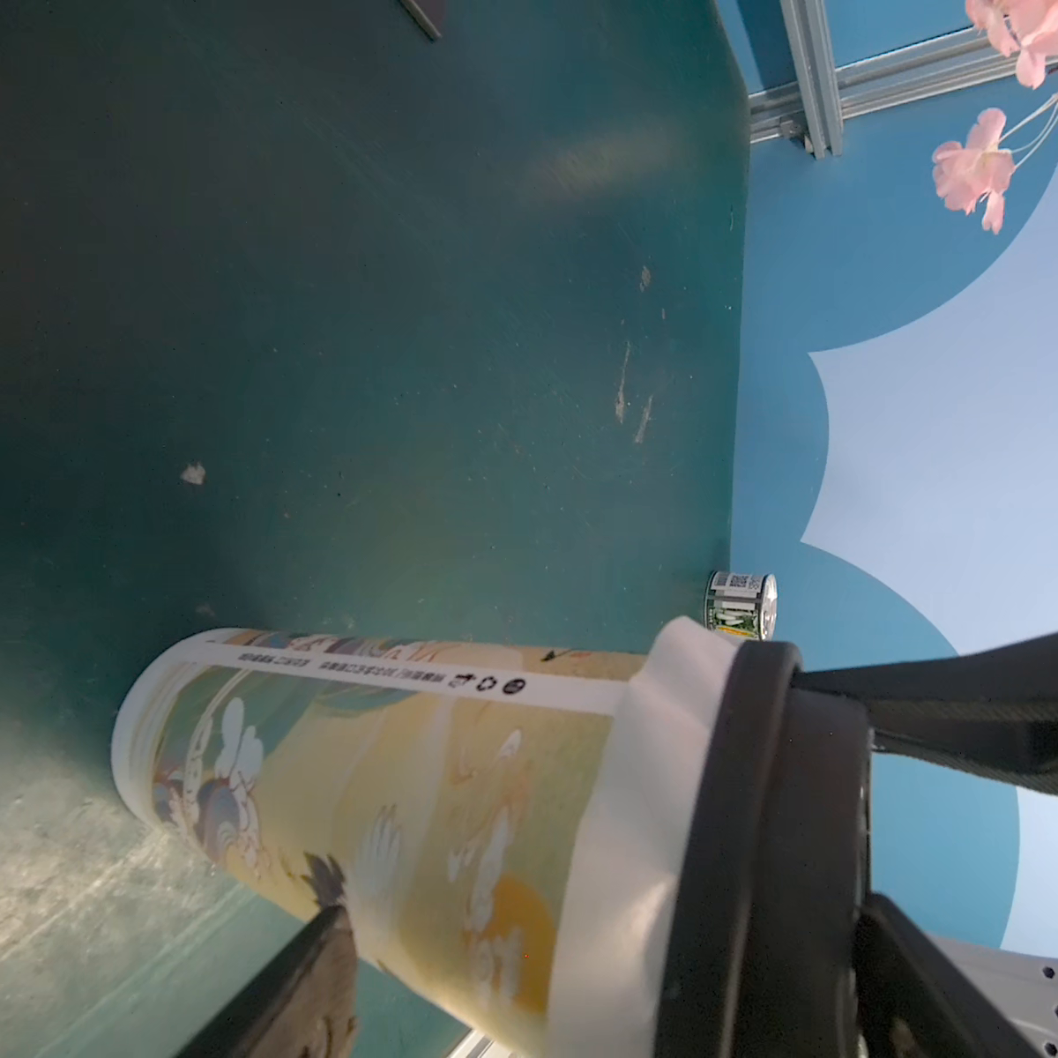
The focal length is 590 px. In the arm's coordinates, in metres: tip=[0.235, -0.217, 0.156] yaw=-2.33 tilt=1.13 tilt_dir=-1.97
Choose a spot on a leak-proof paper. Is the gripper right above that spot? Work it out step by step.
Leak-proof paper: pixel (646, 826)
Going straight down, the gripper lands at: (184, 735)
Error right in the picture ≈ -0.007 m, after correcting for the viewing angle (in raw pixels, the point is right of the landing spot)
Error up in the picture ≈ 0.016 m, after correcting for the viewing angle (in raw pixels, the point is below the landing spot)
Picture right, in the arm's axes = (cos(yaw), sin(yaw)) = (cos(-2.33), sin(-2.33)) = (-0.688, -0.725)
Picture up, in the arm's axes = (-sin(yaw), cos(yaw)) = (0.725, -0.688)
Move = error right × picture right + error up × picture up = -0.007 × (-0.688, -0.725) + 0.016 × (0.725, -0.688) = (0.016, -0.006) m
Target = tip + move = (0.235, -0.217) + (0.016, -0.006) = (0.251, -0.223) m
Length of the move = √(0.016² + (-0.006)²) = 0.017 m
Lined up (within 0.02 m)? 0.017 < 0.02, so yes
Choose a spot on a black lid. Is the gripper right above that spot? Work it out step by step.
Black lid: pixel (756, 826)
Going straight down, the gripper lands at: (184, 735)
Error right in the picture ≈ -0.002 m
Error up in the picture ≈ 0.018 m, after correcting for the viewing angle (in raw pixels, the point is below the landing spot)
Picture right, in the arm's axes = (cos(yaw), sin(yaw)) = (cos(-2.33), sin(-2.33)) = (-0.688, -0.725)
Picture up, in the arm's axes = (-sin(yaw), cos(yaw)) = (0.725, -0.688)
Move = error right × picture right + error up × picture up = -0.002 × (-0.688, -0.725) + 0.018 × (0.725, -0.688) = (0.014, -0.011) m
Target = tip + move = (0.235, -0.217) + (0.014, -0.011) = (0.249, -0.228) m
Length of the move = √(0.014² + (-0.011)²) = 0.018 m
Lined up (within 0.02 m)? 0.018 < 0.02, so yes
